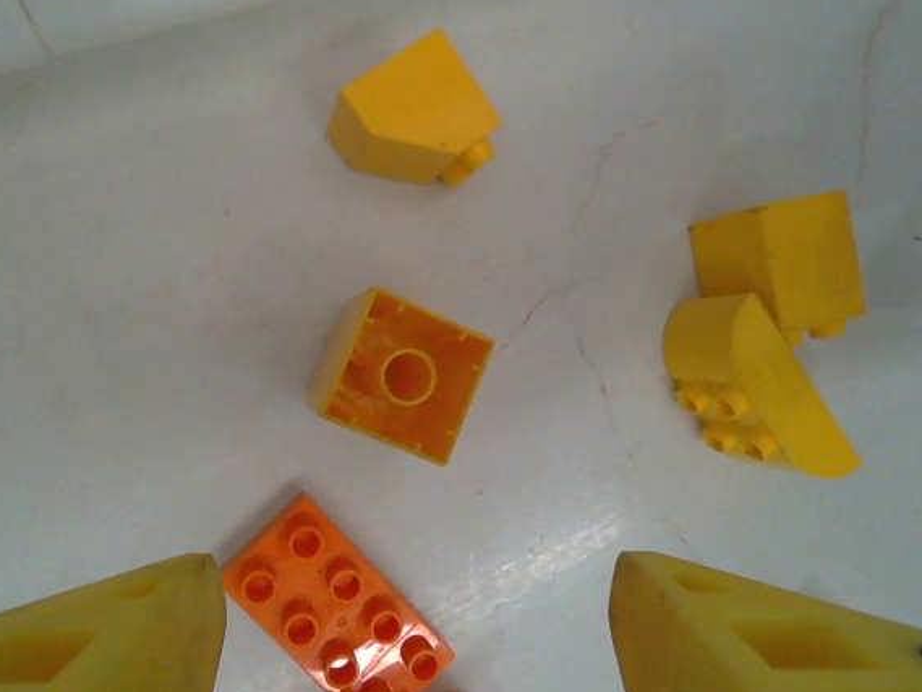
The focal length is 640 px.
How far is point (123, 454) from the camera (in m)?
0.168
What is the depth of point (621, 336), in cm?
20.4
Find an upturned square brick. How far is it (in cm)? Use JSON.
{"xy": [405, 375], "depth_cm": 14.9}
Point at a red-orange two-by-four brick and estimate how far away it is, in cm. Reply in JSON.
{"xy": [341, 602], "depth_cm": 16.7}
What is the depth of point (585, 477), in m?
0.200
